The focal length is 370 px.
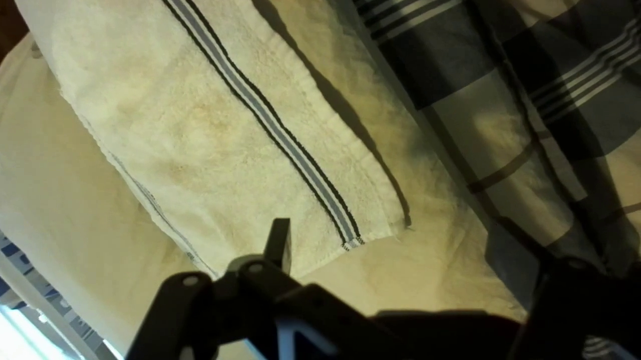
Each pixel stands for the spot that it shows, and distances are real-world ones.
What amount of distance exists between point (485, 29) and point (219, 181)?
0.257 m

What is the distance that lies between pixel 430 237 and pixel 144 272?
50.2 cm

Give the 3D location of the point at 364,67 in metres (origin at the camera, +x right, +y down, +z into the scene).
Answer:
(0.028, -0.074, 0.237)

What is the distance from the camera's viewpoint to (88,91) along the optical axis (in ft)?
1.145

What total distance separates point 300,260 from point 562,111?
0.313 meters

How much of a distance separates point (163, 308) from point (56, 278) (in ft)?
2.402

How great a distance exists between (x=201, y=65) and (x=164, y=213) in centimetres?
20.8

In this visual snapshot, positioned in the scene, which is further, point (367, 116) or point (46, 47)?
point (46, 47)

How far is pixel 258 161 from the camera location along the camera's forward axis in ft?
0.914

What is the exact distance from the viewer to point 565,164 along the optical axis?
33.6 cm

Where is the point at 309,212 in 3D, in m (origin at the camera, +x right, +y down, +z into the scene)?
(-0.010, 0.023, 0.279)

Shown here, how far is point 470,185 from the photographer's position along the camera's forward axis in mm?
311

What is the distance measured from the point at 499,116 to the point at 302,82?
175mm

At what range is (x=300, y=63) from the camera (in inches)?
9.18

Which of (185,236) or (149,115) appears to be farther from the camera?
(185,236)

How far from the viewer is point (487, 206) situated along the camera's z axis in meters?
0.313

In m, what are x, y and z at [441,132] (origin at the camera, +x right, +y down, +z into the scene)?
(0.100, -0.041, 0.306)

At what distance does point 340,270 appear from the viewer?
296 mm

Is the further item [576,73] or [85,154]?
[85,154]

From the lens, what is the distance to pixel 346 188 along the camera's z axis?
25.7 cm

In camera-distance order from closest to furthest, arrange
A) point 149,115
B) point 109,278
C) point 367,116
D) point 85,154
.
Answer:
point 367,116, point 149,115, point 85,154, point 109,278

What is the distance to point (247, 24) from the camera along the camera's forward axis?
0.235m

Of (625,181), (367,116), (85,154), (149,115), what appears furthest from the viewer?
(85,154)
